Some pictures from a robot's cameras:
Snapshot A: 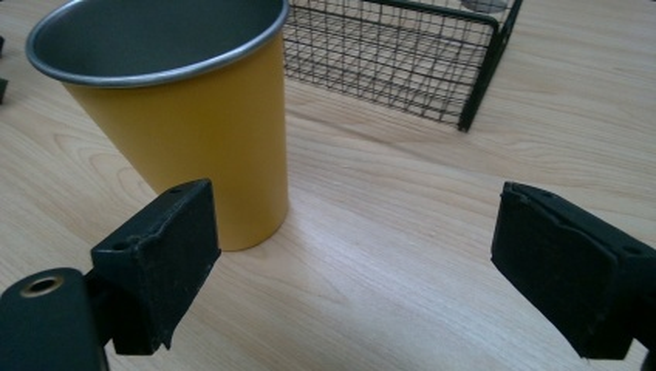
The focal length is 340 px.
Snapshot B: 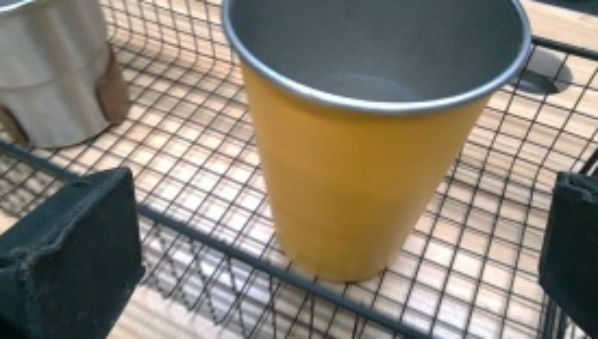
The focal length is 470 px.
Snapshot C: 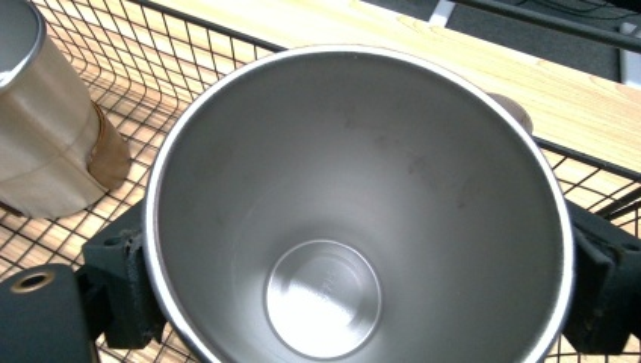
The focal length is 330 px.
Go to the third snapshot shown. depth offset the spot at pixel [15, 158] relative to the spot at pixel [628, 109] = -4.6 inches
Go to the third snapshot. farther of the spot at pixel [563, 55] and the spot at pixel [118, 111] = The spot at pixel [563, 55]
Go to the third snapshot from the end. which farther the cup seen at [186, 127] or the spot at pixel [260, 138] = The spot at pixel [260, 138]
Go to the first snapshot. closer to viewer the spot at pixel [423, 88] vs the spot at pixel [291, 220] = The spot at pixel [291, 220]
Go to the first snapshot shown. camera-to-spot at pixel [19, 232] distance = 7.6 inches
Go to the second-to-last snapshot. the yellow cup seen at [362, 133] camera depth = 4.6 inches
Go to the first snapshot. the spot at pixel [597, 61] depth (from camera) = 11.5 inches
